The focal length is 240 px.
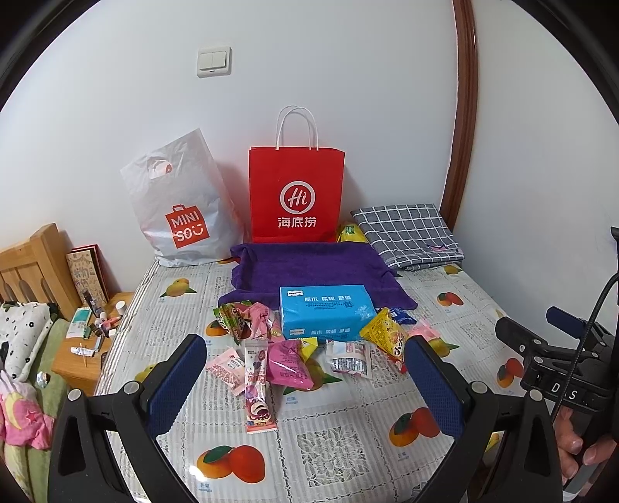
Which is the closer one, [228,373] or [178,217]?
[228,373]

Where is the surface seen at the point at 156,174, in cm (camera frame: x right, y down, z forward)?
(-31.4, -19.8, 39.8)

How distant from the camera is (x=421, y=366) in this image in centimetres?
8.8

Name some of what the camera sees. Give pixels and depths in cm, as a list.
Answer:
- blue tissue box (323,312): 36.9 cm
- tall pink packet (257,381): 26.6 cm
- table (341,437): 24.8 cm
- magenta pouch (289,362): 28.8 cm

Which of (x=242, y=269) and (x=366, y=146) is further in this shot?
(x=366, y=146)

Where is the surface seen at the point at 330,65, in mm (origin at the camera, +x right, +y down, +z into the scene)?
(66, -547, 466)

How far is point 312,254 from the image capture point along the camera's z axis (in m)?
0.620

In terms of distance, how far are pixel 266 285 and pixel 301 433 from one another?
32.0 centimetres

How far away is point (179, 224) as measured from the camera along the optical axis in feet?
1.638

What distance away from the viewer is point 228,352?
0.343 metres

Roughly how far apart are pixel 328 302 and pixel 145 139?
0.635 m

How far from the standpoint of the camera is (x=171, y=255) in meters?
0.531

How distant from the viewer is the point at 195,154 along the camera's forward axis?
1.346 ft

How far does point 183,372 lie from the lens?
0.268 ft

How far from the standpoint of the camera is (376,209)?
2.291 ft

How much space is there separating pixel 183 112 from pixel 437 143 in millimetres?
796

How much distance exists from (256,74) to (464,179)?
0.754m
